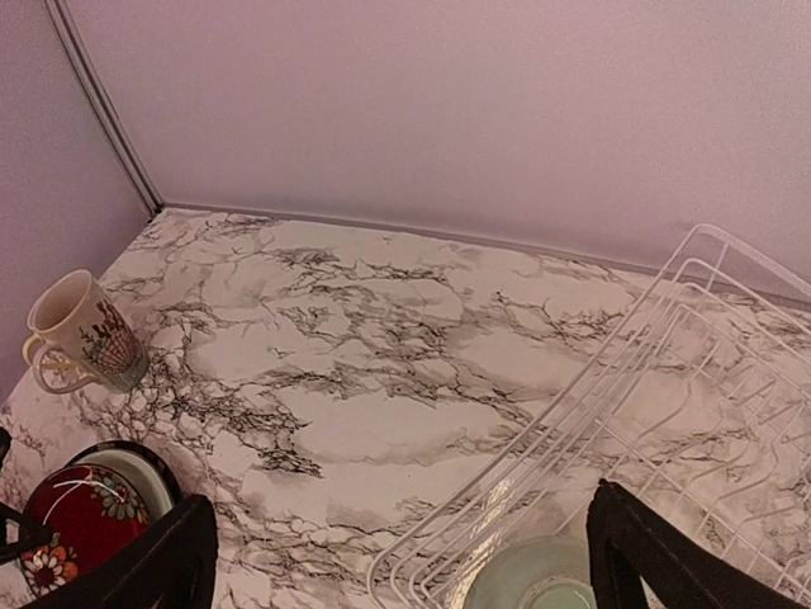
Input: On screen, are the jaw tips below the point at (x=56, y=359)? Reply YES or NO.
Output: YES
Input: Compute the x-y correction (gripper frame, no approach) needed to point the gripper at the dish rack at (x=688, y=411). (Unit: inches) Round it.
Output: right 11 inches / down 6 inches
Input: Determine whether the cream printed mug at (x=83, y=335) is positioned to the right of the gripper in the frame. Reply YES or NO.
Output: NO
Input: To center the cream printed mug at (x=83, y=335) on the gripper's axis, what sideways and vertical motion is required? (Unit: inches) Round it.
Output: left 13 inches / down 4 inches
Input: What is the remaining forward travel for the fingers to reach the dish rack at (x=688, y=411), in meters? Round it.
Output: 0.19 meters
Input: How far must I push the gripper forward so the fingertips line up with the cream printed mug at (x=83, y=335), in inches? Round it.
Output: 11 inches
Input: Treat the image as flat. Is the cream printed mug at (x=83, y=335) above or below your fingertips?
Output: above
